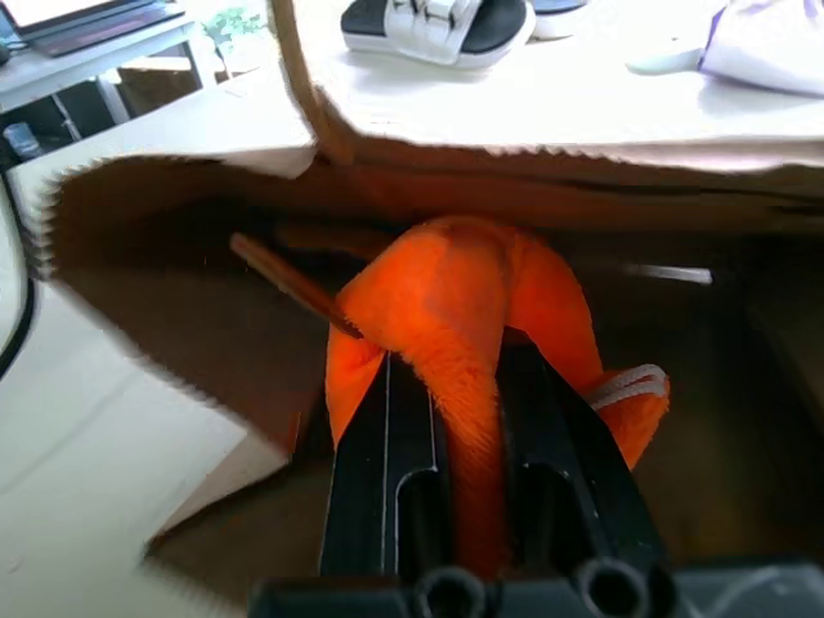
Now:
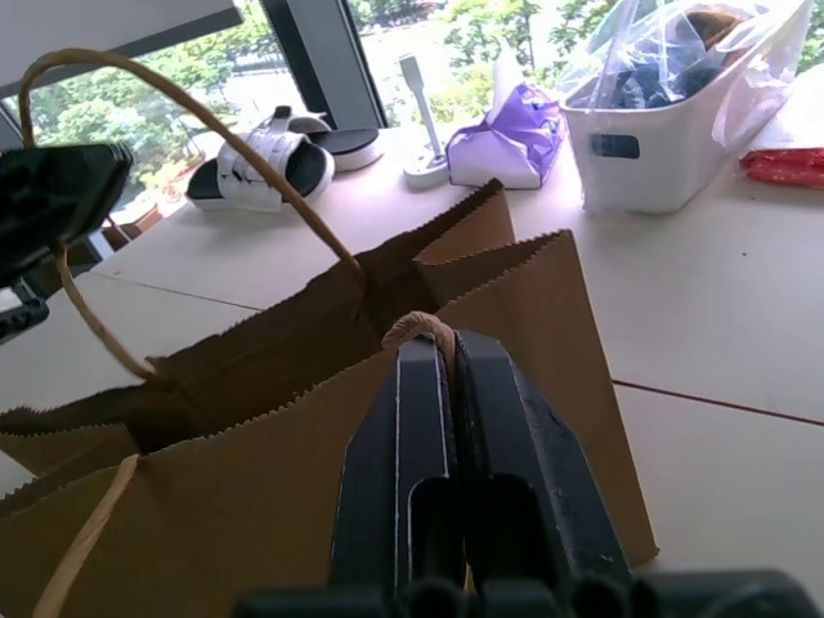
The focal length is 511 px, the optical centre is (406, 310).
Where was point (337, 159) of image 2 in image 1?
[538, 19]
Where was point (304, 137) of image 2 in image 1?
out of view
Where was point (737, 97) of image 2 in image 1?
out of view
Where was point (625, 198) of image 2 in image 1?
out of view
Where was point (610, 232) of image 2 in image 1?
out of view
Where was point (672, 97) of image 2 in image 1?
out of view
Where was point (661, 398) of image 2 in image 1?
out of view
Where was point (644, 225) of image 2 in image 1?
out of view
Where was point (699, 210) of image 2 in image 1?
out of view
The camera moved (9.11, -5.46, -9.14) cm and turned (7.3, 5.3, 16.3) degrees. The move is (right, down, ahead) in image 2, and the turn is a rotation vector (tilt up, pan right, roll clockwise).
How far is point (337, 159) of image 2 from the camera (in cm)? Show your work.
Same point in image 1: (538, 19)
Lens distortion: small
Corrected for the turn = (538, 19) rotated by (-7.3, -5.3, -16.3) degrees = (411, 85)
Shift in x = 411 − 337 = 74 px
Pixels from centre = 411 − 406 = 5 px
Depth = (focal length × move right − pixels from centre × move ahead) ÷ shift = (511 × 9.11 − 5 × (-9.14)) ÷ 74 = (4655.21 − (-45.7)) ÷ 74 = 4700.91 ÷ 74 = 63.5 cm
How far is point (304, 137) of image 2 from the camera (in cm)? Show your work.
Same point in image 1: out of view, so can't triangulate
Estimated depth ≈ 63.0 cm
